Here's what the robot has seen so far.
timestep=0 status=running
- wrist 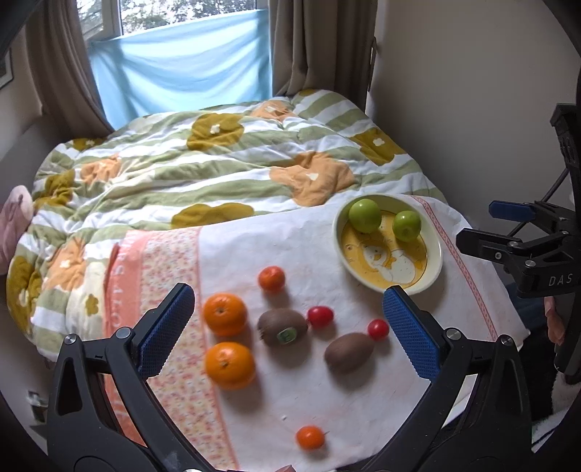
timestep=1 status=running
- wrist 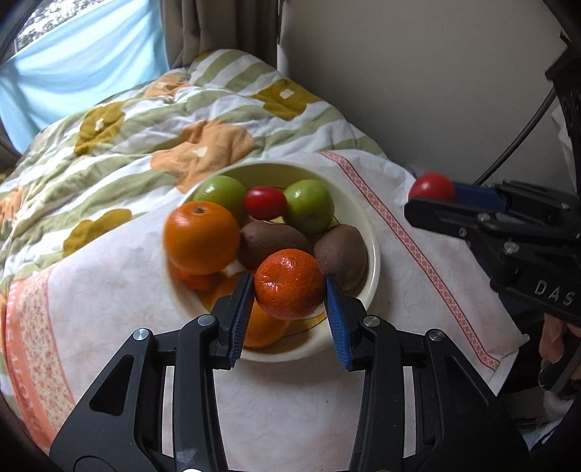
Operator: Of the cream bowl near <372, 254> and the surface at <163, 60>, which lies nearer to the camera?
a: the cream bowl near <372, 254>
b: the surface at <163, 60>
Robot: a
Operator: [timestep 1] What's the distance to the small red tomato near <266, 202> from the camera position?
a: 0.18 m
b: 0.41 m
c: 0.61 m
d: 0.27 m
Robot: a
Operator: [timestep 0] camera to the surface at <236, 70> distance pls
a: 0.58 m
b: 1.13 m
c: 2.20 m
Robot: b
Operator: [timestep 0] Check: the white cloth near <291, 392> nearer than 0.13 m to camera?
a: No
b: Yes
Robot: a
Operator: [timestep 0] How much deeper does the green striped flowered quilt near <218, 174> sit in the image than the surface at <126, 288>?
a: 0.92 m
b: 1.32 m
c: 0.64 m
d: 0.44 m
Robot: d
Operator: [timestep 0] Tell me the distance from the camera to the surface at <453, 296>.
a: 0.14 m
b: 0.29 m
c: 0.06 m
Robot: b
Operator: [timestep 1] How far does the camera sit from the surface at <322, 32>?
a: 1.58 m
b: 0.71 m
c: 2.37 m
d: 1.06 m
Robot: b
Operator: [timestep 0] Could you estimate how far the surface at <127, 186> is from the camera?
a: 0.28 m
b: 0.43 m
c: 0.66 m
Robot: c
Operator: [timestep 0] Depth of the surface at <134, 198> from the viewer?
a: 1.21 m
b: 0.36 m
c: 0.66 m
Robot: c
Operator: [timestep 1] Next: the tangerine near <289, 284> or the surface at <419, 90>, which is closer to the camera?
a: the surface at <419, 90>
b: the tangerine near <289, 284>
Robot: b
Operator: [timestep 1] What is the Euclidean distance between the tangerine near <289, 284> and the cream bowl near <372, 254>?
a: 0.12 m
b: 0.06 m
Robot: a
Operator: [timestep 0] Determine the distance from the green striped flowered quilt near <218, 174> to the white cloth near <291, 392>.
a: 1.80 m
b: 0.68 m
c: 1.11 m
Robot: b
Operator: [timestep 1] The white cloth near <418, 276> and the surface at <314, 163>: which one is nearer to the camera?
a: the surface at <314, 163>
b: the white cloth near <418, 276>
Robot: b
